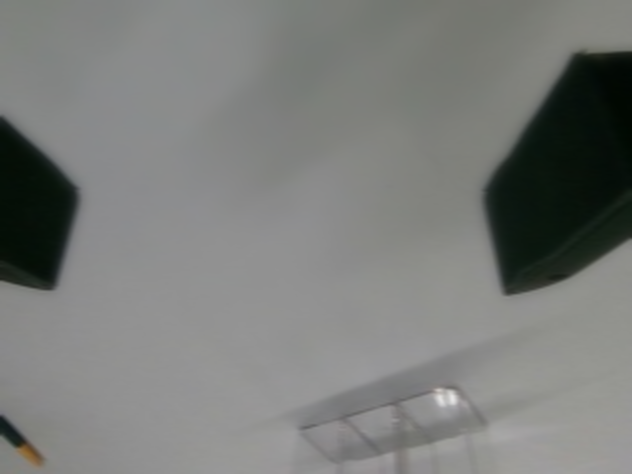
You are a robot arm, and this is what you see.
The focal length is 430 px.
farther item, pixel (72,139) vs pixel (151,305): Pixel (151,305).
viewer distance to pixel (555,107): 70 millimeters.
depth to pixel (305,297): 242 millimeters.
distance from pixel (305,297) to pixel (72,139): 141 millimeters.
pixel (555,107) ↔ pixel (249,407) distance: 298 millimeters.
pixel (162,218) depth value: 218 millimeters.
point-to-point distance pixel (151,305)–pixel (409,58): 199 millimeters.
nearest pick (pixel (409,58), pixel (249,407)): Pixel (409,58).
